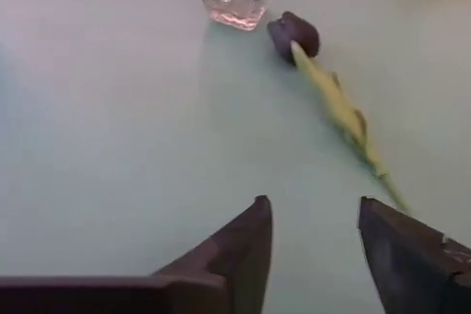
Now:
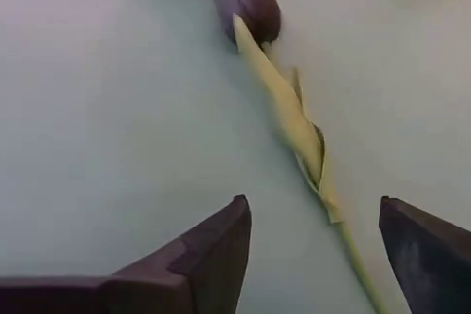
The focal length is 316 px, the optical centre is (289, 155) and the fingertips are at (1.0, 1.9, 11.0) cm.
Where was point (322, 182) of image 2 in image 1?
[367, 146]
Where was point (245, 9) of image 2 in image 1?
[295, 34]
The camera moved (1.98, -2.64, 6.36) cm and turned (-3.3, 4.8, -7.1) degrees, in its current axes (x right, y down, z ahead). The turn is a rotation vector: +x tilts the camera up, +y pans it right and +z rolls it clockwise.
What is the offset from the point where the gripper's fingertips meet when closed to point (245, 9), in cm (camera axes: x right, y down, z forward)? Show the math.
Match in image 1: (295, 34)
Lens distortion: small
Without the rotation = (295, 34) rotated by (3.3, -4.8, 7.1) degrees = (285, 13)
Disparity in x = 285 - 245 = 40 px
Pixels from centre = 285 - 289 = -4 px
Depth = (focal length * move right - pixels from centre * move ahead) / disparity = (316 * 1.98 - (-4) * 6.36) / 40 = (625.68 - (-25.44)) / 40 = 651.12 / 40 = 16.3 cm
Right of the camera = (x - centre x) * depth / focal length = (245 - 289) * 16.3 / 316 = -2.3 cm
Down from the camera = (y - centre y) * depth / focal length = (9 - 155) * 16.3 / 316 = -7.5 cm
Offset = (right, down, depth) - fingertips = (-2.3, -7.5, 16.3) - (1.0, 1.9, 11.0) = (-3.3, -9.4, 5.3) cm
Is that point where the fingertips would close? no
